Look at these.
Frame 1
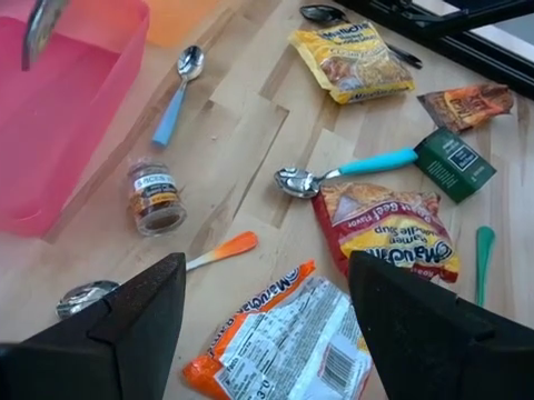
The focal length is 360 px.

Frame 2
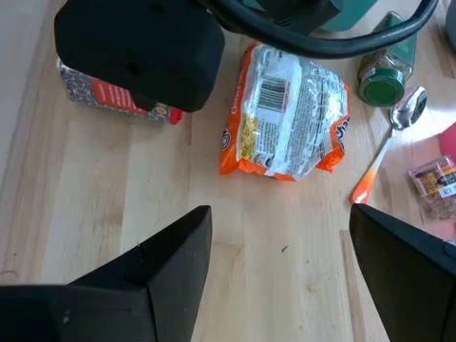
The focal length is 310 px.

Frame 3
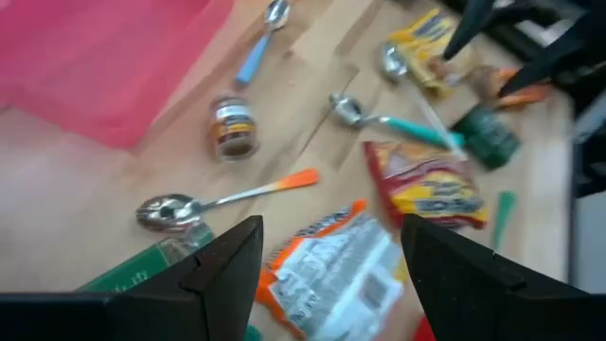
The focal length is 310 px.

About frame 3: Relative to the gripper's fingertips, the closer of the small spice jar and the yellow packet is the small spice jar.
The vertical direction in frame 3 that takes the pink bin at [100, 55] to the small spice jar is down.
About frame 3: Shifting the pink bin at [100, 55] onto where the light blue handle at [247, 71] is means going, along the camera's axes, 14.0 centimetres to the right, 0.6 centimetres down and 3.4 centimetres forward.
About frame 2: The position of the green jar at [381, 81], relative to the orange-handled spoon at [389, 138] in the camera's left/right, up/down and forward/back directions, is 1.6 centimetres to the left, 5.6 centimetres up and 2.0 centimetres back.
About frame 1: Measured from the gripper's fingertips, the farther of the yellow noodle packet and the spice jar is the yellow noodle packet.
